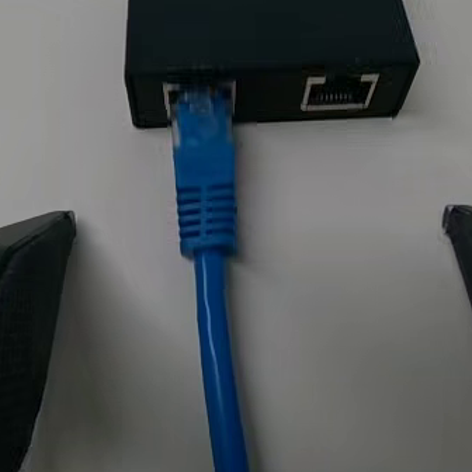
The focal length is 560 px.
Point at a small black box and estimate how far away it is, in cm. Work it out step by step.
Location: (332, 54)
Opposite edges: (128, 24), (403, 11)
Size in pixels = √((403 - 128)² + (24 - 11)²) = 275 px
True size ≈ 5.4 cm
Depth = focal length · true size / size in pixels = 560 · 5.4 / 275 = 11.0 cm
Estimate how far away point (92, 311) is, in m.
0.099
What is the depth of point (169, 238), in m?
0.105
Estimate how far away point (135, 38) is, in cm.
10.7
